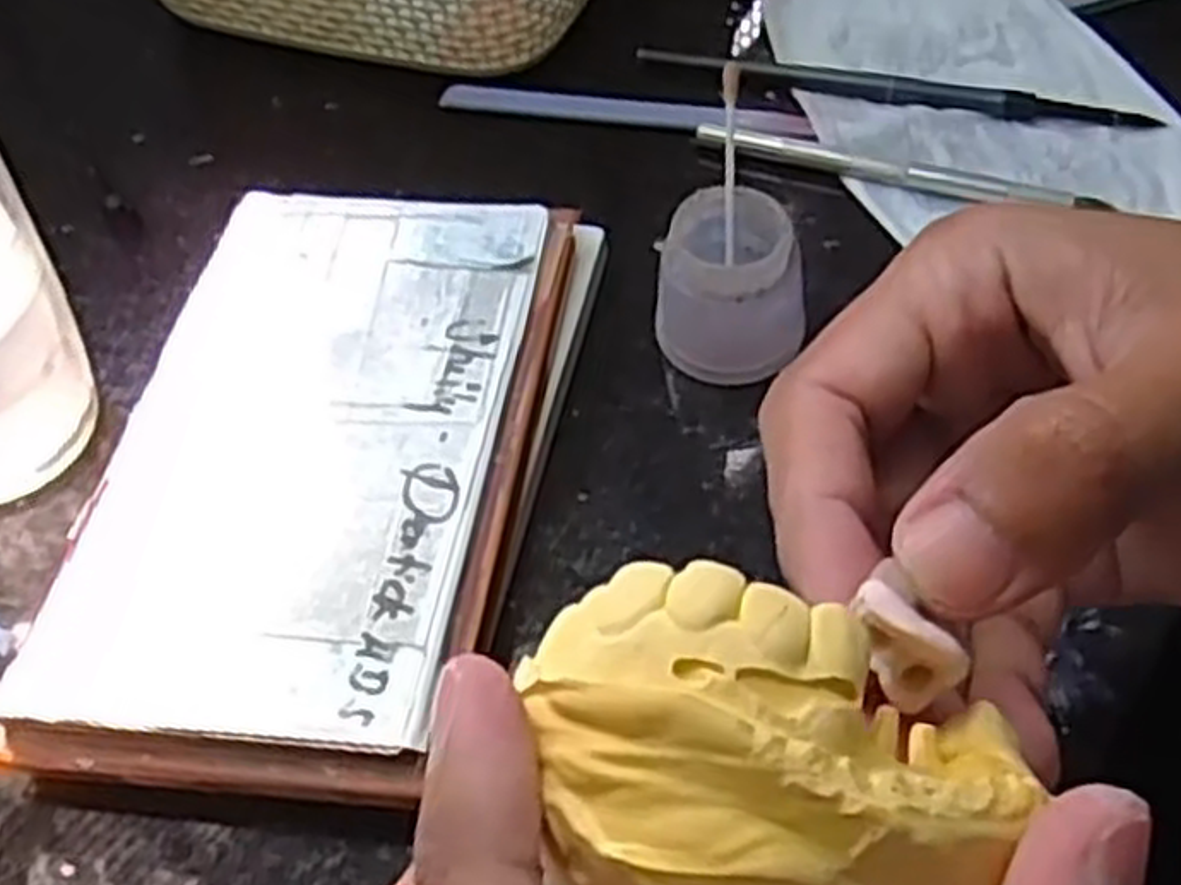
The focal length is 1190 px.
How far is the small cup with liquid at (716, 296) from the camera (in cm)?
31.2
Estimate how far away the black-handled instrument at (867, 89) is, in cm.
38.7
